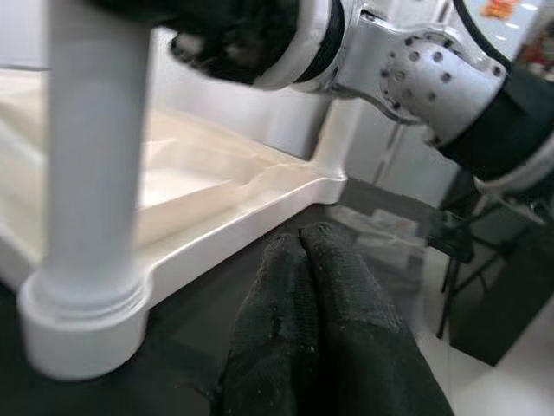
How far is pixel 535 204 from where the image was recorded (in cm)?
20.8

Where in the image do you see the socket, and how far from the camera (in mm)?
(83, 303), 170 mm

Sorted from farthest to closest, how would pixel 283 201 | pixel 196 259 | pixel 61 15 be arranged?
pixel 283 201 > pixel 196 259 > pixel 61 15

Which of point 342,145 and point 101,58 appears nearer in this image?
point 101,58

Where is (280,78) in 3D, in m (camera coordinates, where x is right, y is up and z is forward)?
(0.000, 0.066, 0.176)

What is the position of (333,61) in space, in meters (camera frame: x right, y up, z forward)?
(0.029, 0.081, 0.192)

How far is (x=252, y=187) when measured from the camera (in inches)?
15.65

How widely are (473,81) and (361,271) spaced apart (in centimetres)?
16.5

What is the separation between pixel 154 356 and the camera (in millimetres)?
206

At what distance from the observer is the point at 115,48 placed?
134 millimetres

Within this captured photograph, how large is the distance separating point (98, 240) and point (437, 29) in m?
0.203

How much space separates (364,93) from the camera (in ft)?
0.690

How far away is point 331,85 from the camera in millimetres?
206

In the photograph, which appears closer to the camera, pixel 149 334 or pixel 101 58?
pixel 101 58

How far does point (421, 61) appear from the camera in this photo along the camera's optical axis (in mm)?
190

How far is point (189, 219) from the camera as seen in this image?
0.996 feet

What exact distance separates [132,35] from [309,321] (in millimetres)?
130

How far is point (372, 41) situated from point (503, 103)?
0.251ft
